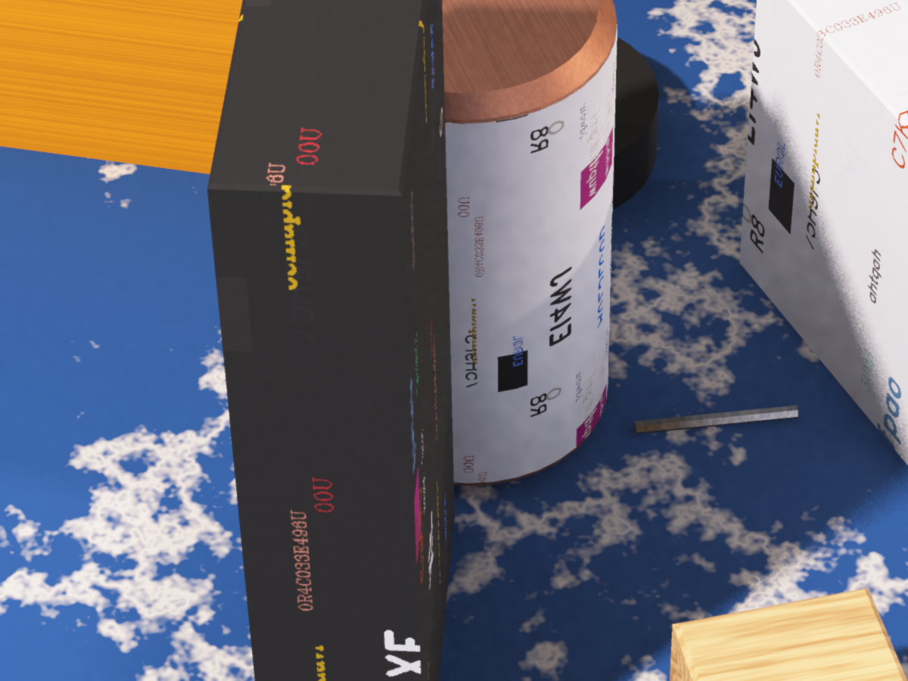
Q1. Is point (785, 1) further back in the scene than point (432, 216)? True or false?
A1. true

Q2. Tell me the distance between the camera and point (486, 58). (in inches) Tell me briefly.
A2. Measured from the camera, point (486, 58) is 26.4 inches away.

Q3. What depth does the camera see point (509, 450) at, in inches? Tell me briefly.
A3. From the lens, point (509, 450) is about 29.0 inches away.

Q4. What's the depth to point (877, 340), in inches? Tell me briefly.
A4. The scene depth at point (877, 340) is 29.2 inches.

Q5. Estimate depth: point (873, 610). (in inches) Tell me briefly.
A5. The z-distance from the camera to point (873, 610) is 26.1 inches.

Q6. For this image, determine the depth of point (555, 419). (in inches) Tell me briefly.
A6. Point (555, 419) has a depth from the camera of 29.0 inches.

